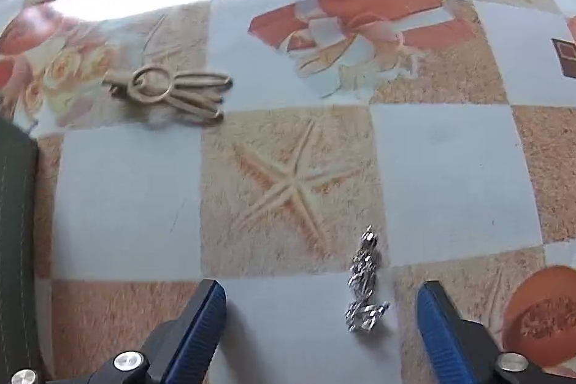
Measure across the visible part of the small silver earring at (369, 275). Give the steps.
Physical span ≈ 3.6 cm
Opposite edges: (364, 332), (374, 229)
Span in the image = sqrt((374 - 364)^2 + (332 - 229)^2) = 103 px
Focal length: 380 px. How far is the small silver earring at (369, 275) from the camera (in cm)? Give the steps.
Depth = focal length * physical span / span in the image = 380 * 3.6 / 103 = 13.3 cm
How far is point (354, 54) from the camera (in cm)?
15.4
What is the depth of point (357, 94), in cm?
14.8
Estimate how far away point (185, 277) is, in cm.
12.4
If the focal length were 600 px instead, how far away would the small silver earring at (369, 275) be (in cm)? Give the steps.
Depth = focal length * physical span / span in the image = 600 * 3.6 / 103 = 21.0 cm
